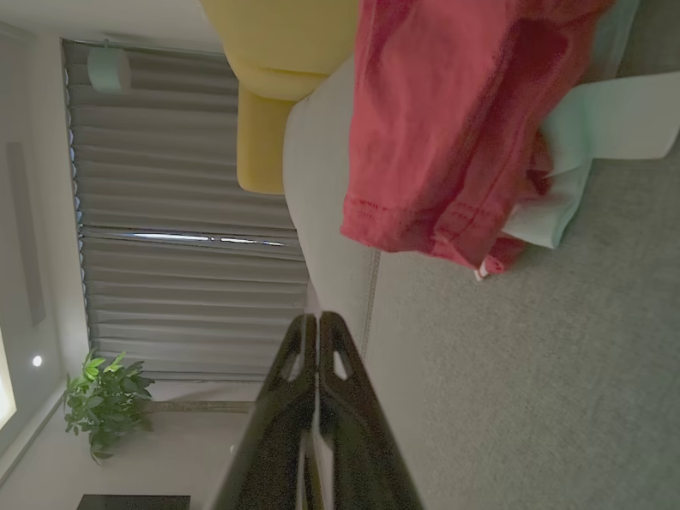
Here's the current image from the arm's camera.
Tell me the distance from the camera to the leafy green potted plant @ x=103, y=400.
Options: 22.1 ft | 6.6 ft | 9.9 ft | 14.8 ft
9.9 ft
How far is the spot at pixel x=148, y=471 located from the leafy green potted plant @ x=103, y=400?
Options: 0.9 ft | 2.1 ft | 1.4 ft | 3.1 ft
2.1 ft
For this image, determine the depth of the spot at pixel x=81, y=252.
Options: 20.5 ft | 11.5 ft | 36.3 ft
11.5 ft
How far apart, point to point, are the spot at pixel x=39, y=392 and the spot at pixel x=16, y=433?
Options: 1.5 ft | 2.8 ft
1.5 ft
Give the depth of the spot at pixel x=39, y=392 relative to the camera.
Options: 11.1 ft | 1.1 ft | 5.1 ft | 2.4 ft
11.1 ft
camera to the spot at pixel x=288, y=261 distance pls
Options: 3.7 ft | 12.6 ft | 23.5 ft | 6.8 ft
12.6 ft
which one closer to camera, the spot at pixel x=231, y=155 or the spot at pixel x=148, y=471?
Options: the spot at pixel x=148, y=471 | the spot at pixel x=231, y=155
the spot at pixel x=148, y=471
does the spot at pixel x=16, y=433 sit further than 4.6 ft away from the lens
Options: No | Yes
Yes
